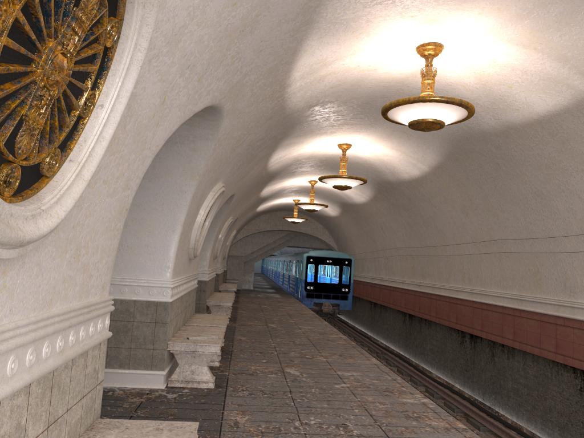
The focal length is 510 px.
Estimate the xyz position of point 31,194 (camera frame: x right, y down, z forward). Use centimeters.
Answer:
(-90, -8, 175)

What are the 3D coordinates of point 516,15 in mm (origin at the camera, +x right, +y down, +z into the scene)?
(2123, -1929, 4784)

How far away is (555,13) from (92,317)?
463 cm

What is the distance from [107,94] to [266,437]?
3.36 m

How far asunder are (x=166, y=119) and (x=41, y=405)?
182 centimetres

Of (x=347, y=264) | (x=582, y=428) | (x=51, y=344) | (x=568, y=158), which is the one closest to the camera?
(x=51, y=344)

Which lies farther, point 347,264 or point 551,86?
point 347,264

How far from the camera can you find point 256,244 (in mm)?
25359

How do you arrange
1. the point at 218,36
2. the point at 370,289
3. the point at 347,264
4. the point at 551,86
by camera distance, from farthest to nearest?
the point at 347,264
the point at 370,289
the point at 551,86
the point at 218,36

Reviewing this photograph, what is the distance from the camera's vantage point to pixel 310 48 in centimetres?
491

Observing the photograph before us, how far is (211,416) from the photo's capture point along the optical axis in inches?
190

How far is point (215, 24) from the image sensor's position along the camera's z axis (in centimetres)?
297

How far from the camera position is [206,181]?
6.27 meters

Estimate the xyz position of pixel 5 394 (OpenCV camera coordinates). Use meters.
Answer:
(-1.00, 0.61, 1.76)

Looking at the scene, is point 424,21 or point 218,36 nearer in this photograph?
point 218,36

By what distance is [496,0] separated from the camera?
4602mm

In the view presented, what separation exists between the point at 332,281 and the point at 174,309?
593 inches

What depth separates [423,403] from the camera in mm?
5811

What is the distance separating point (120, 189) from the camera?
2.91 metres

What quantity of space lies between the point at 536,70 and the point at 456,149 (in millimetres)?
3025

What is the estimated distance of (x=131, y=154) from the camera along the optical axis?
288 centimetres

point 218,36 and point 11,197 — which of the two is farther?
point 218,36

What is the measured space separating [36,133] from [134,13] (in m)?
0.62
